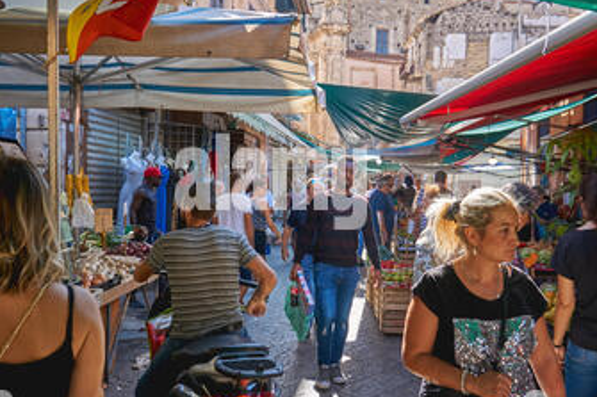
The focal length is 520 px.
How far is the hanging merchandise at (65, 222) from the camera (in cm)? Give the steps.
Endpoints: (62, 190), (67, 247)
Actual size: about 36.1 cm
Size in the image = sqrt((67 - 62)^2 + (247 - 190)^2) = 57 px
Distance from the camera = focal length * actual size / size in the image = 520 * 36.1 / 57 = 329.3 cm
